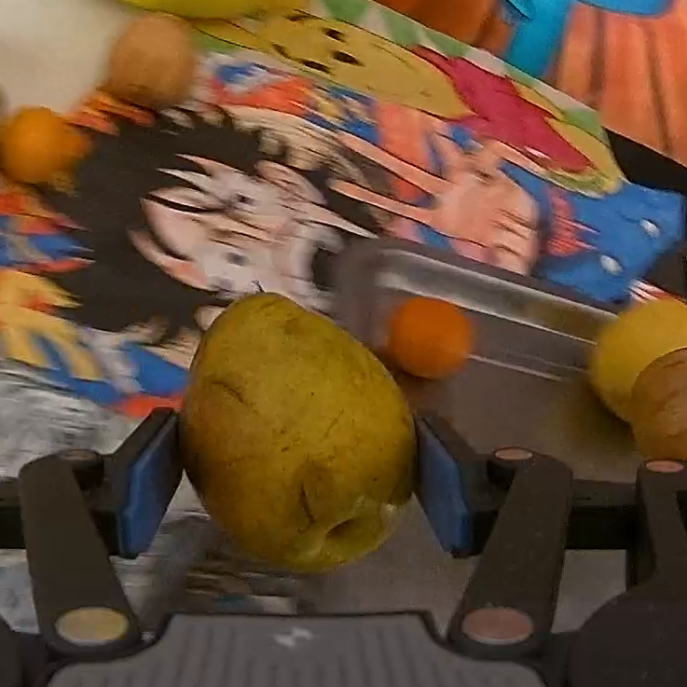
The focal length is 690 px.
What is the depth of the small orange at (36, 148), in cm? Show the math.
True size ≈ 3.4 cm
Endpoints: (17, 184), (56, 113)
Apparent size = √((56 − 17)² + (184 − 113)²) = 81 px
Depth = focal length × true size ÷ apparent size = 690 × 3.4 ÷ 81 = 29.0 cm
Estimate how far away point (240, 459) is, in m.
0.124
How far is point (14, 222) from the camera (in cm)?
26.4
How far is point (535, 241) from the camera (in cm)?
37.3
